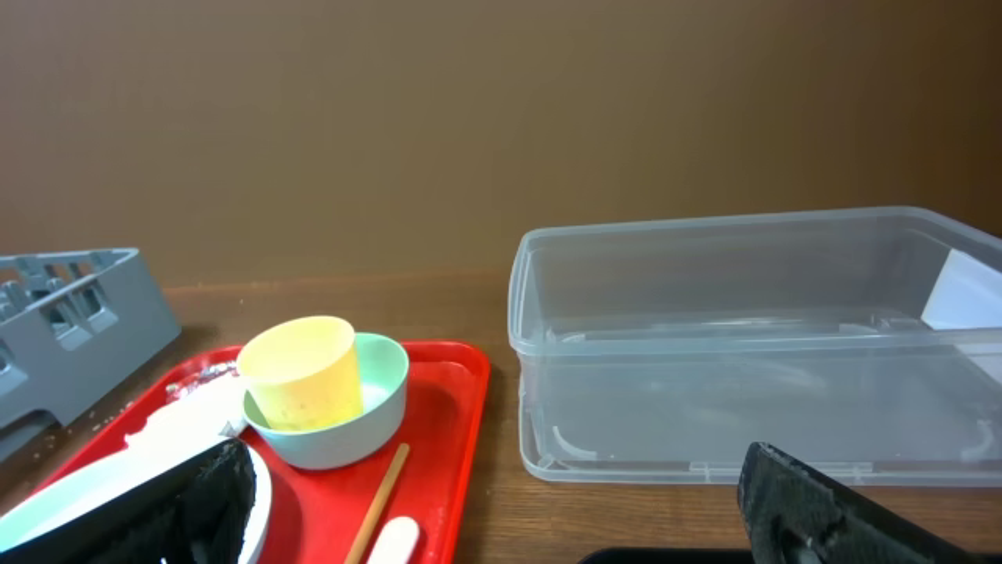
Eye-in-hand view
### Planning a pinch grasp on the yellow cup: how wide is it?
2.6 inches

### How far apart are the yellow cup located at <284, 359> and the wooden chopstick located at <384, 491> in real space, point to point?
4.3 inches

